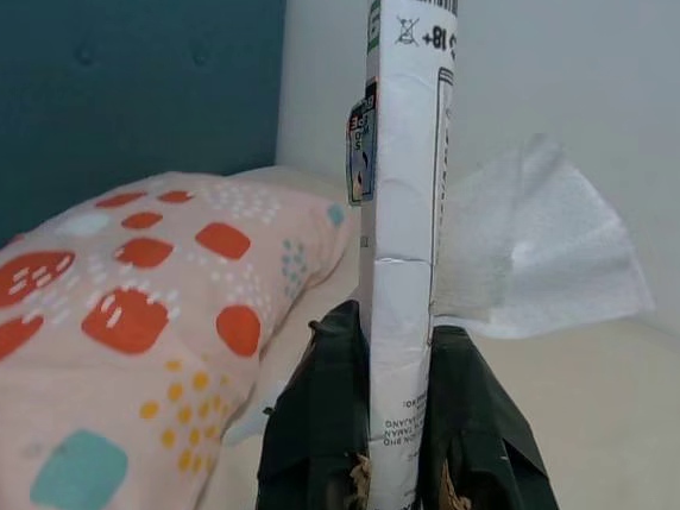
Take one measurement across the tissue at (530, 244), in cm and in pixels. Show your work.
Actual size ≈ 4.2 cm
Endpoints: (511, 151), (548, 332)
Apparent size = sqrt((548 - 511)^2 + (332 - 151)^2) = 185 px
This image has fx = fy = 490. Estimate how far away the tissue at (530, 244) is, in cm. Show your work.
Distance from the camera = focal length * actual size / apparent size = 490 * 4.2 / 185 = 11.1 cm
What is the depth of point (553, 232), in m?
0.106
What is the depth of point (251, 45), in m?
0.918
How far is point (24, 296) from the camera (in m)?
0.397
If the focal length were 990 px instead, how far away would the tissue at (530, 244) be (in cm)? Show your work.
Distance from the camera = focal length * actual size / apparent size = 990 * 4.2 / 185 = 22.5 cm
